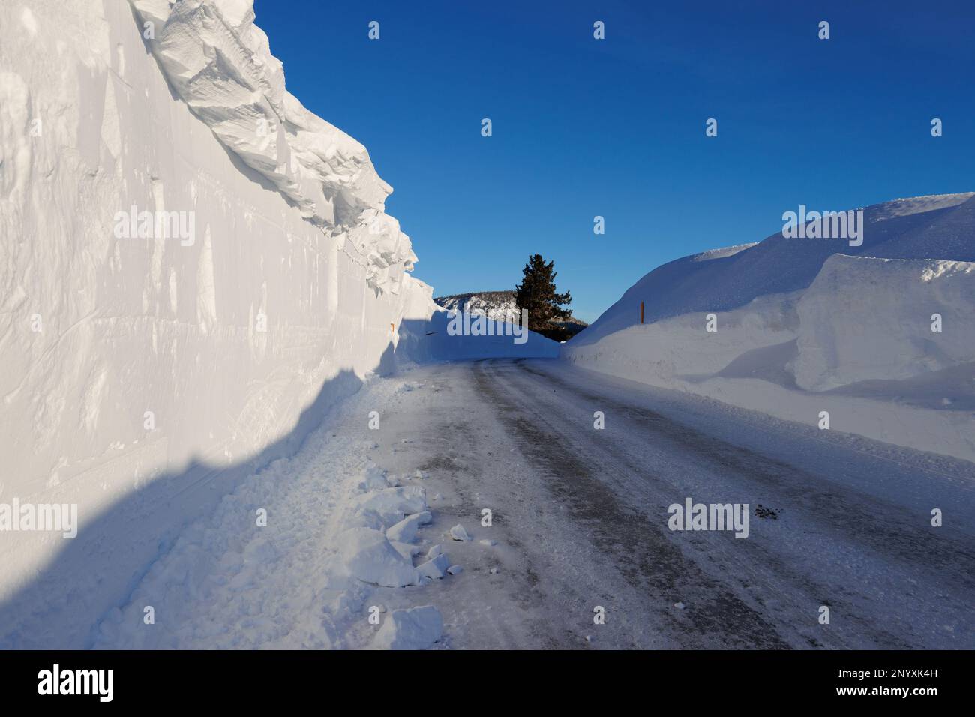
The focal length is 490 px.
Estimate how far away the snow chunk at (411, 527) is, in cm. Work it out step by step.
Endpoints: (389, 540), (431, 513)
True span ≈ 39.8 cm
Span in the image = sqrt((431 - 389)^2 + (540 - 513)^2) = 50 px
Depth = focal length * true span / span in the image = 490 * 39.8 / 50 = 390.0 cm
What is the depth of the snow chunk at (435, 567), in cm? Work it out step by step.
Endpoints: (419, 574), (449, 563)
True span ≈ 22.5 cm
Span in the image = sqrt((449 - 419)^2 + (574 - 563)^2) = 32 px
Depth = focal length * true span / span in the image = 490 * 22.5 / 32 = 344.5 cm
